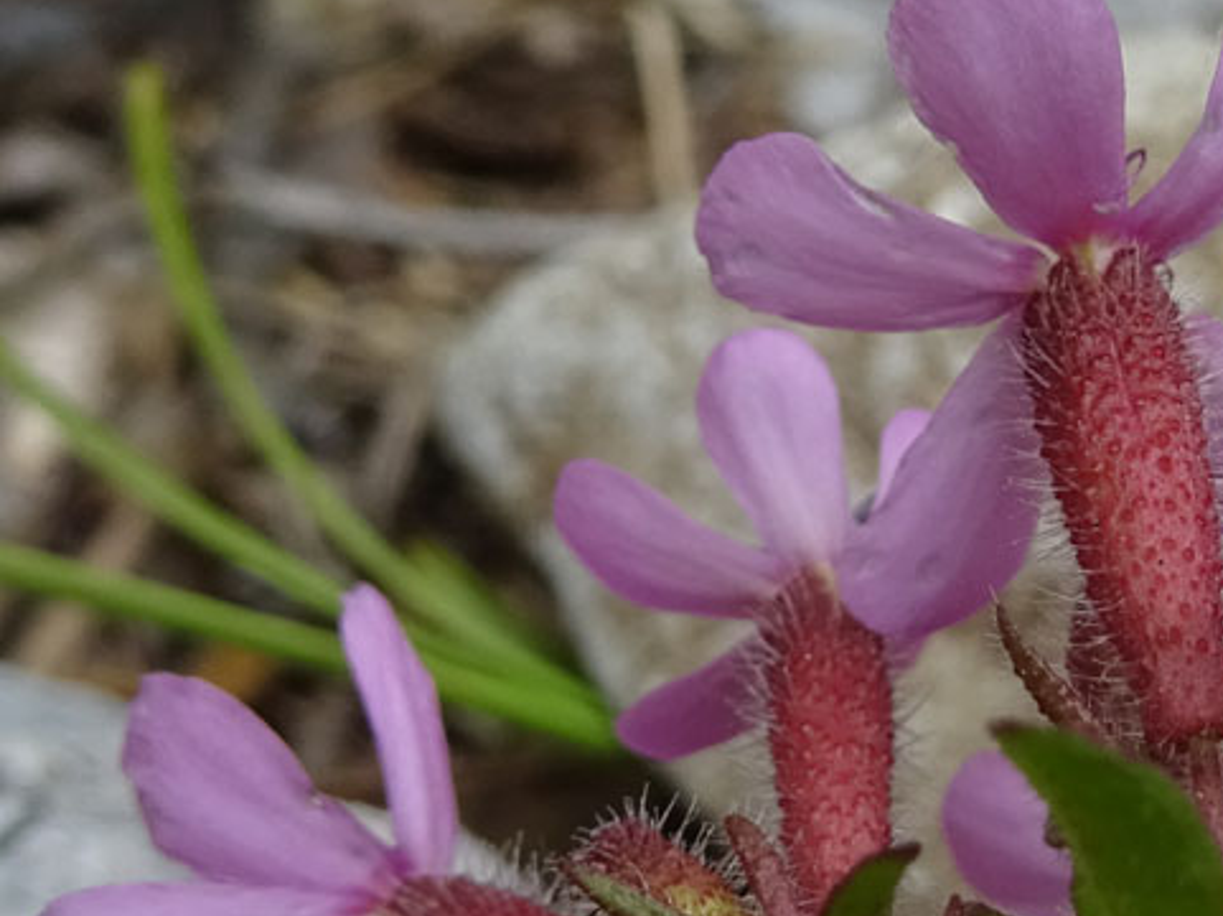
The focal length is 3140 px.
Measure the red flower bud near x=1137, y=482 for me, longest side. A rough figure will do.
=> 10 millimetres
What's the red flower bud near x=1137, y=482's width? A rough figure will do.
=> 3 millimetres
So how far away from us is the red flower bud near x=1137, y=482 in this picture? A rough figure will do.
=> 66 millimetres
